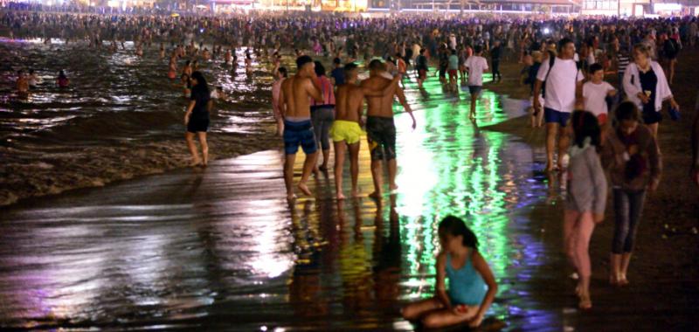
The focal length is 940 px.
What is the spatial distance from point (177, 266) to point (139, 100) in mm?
23190

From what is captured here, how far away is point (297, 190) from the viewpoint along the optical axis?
1118cm

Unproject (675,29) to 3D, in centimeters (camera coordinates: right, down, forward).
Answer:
(1429, -599, 4106)

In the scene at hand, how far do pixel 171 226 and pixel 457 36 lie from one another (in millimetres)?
52647

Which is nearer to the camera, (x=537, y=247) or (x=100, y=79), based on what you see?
(x=537, y=247)

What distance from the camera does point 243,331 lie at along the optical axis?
5.87m

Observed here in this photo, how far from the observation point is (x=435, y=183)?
1147 cm

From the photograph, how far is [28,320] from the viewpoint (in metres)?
6.25

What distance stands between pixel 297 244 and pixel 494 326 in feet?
9.33

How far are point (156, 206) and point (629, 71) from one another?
17.8 feet

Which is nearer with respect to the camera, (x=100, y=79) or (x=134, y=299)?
(x=134, y=299)

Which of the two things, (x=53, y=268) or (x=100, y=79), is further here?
(x=100, y=79)

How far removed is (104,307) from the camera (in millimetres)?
6488

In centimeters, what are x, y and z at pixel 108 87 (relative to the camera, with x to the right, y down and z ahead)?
(-930, -302, 3622)

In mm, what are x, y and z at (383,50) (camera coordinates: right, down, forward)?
(2064, -7103, 57531)

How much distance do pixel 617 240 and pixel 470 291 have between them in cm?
138

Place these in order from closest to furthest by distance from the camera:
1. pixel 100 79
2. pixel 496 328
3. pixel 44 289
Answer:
pixel 496 328, pixel 44 289, pixel 100 79

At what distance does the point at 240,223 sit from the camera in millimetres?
9312

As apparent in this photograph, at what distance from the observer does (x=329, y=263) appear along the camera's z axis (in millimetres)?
7574

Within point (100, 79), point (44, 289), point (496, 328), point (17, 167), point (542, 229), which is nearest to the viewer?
point (496, 328)

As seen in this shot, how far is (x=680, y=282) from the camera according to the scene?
6.77 metres

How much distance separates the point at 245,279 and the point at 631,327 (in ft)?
9.44

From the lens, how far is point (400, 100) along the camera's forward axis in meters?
10.7
